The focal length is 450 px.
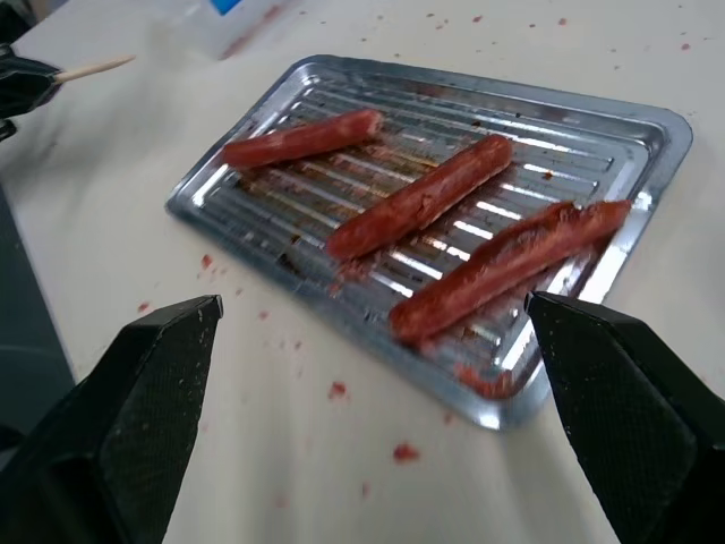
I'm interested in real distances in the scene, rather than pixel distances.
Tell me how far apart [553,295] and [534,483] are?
85 mm

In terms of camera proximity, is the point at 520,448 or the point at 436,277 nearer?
the point at 520,448

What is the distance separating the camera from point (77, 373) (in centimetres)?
24.2

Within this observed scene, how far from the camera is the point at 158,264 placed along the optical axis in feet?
0.90

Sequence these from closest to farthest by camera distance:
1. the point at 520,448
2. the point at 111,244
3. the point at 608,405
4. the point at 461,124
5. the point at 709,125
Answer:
the point at 608,405 → the point at 520,448 → the point at 709,125 → the point at 461,124 → the point at 111,244

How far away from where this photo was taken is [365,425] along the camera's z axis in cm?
18.0

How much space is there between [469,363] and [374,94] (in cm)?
18.0

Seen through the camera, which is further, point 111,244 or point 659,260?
point 111,244

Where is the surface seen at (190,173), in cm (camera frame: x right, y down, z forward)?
(-10.1, -6.0, 27.4)

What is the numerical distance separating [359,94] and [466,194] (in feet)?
0.38

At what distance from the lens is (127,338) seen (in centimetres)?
7.2

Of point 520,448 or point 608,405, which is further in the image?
point 520,448

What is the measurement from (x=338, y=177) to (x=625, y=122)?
0.460 ft

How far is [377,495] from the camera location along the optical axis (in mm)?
164

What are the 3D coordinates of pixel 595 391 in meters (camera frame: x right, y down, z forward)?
(0.041, 0.020, 0.075)

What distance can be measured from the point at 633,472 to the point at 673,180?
0.522ft

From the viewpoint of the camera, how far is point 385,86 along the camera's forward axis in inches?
10.79

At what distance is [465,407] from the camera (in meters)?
0.17

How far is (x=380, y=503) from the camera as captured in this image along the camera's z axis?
16.3cm

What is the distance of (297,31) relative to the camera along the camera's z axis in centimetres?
36.5

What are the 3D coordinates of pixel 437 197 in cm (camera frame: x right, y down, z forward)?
(3.6, -3.2, 19.7)

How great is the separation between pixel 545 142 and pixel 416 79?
8.5 centimetres

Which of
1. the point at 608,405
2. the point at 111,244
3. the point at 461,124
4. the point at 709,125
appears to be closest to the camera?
the point at 608,405
